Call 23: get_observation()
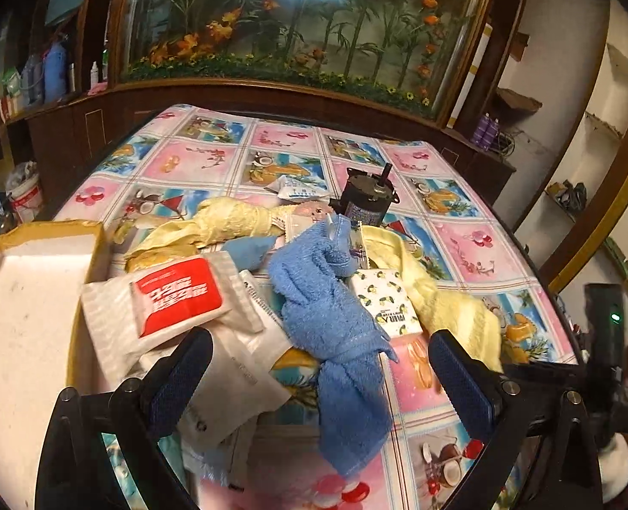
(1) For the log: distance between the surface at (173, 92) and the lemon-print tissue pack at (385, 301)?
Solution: 133.4 centimeters
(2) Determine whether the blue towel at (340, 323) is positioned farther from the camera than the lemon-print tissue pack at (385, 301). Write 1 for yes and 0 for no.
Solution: 0
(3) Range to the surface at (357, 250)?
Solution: 25.6 centimeters
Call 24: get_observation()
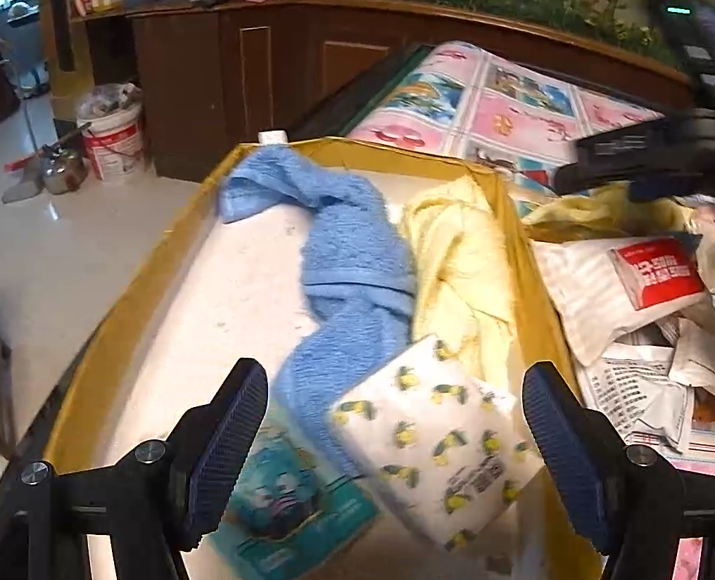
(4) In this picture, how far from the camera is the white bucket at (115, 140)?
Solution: 151.9 centimeters
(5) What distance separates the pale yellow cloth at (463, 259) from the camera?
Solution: 21.3 centimeters
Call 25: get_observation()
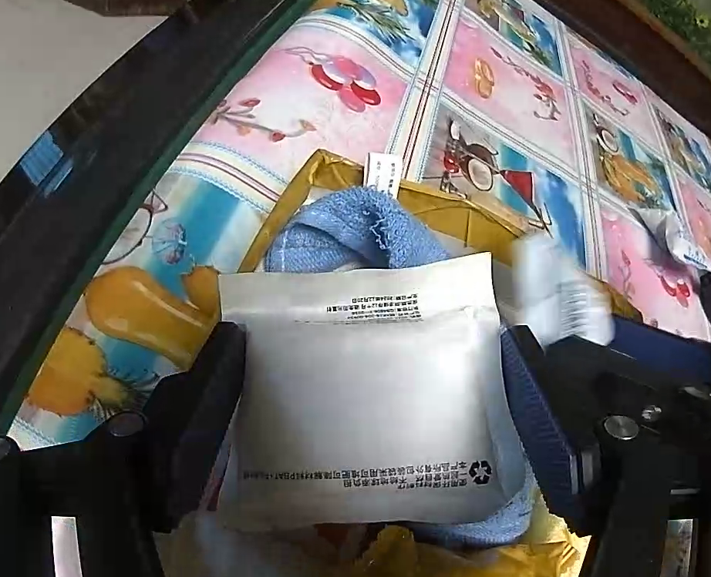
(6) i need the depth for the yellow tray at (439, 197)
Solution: 19.5 centimeters
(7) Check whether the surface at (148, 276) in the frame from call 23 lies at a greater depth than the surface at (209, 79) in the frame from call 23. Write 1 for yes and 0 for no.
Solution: 0
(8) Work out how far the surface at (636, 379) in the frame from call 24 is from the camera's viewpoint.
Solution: 18.3 centimeters
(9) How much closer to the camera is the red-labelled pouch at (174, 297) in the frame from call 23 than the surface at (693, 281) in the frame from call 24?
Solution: 4.5 centimeters
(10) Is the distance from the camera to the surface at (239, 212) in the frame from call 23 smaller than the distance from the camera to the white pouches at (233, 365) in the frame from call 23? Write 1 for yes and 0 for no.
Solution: 0
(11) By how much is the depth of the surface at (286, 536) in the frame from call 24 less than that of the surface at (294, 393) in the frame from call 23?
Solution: 3.4 centimeters
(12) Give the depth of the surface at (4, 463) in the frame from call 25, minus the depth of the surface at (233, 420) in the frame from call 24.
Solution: -2.7 centimeters
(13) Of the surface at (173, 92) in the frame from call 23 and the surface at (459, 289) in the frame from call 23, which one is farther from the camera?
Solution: the surface at (173, 92) in the frame from call 23
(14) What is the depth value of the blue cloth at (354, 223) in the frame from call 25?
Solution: 17.3 centimeters
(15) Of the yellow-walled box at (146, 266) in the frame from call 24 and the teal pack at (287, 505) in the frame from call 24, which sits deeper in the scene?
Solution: the yellow-walled box
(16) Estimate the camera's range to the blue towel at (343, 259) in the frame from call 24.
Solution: 19.5 centimeters
